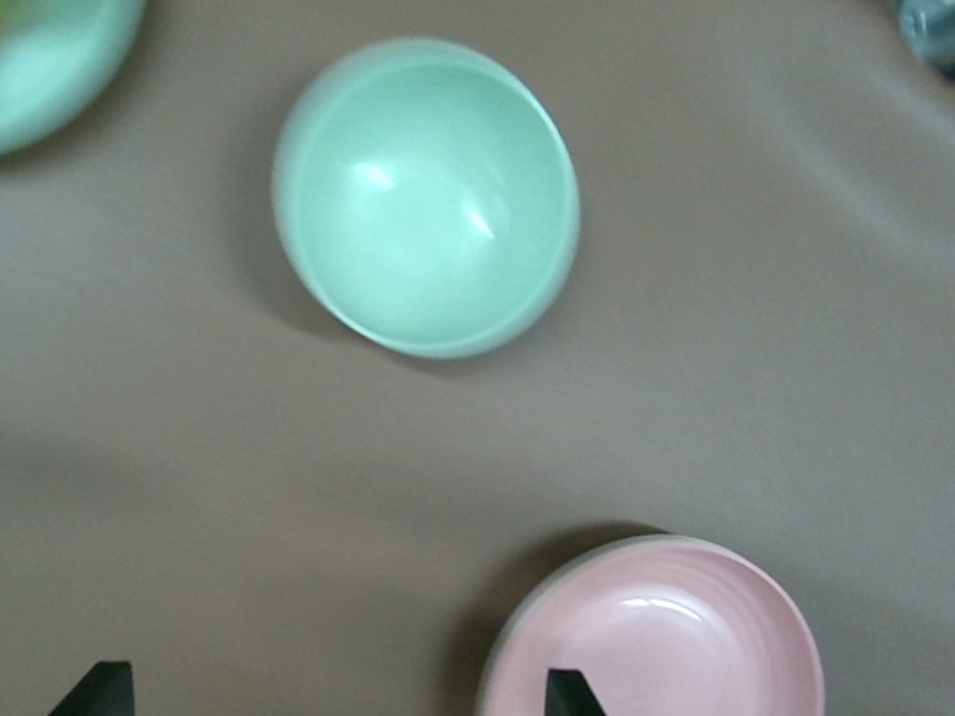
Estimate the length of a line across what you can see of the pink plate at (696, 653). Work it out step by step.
Physical span ≈ 19.6 cm
Opposite edges: (480, 706), (818, 663)
Span in pixels = √((818 − 480)² + (706 − 663)²) = 341 px
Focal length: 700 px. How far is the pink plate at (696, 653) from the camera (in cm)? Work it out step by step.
Distance = focal length × physical span ÷ span in pixels = 700 × 19.6 ÷ 341 = 40.2 cm
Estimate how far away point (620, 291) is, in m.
0.38
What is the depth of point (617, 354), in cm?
38.7
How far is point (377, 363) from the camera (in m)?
0.37
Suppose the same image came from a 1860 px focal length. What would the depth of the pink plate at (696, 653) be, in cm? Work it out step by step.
Distance = focal length × physical span ÷ span in pixels = 1860 × 19.6 ÷ 341 = 106.9 cm
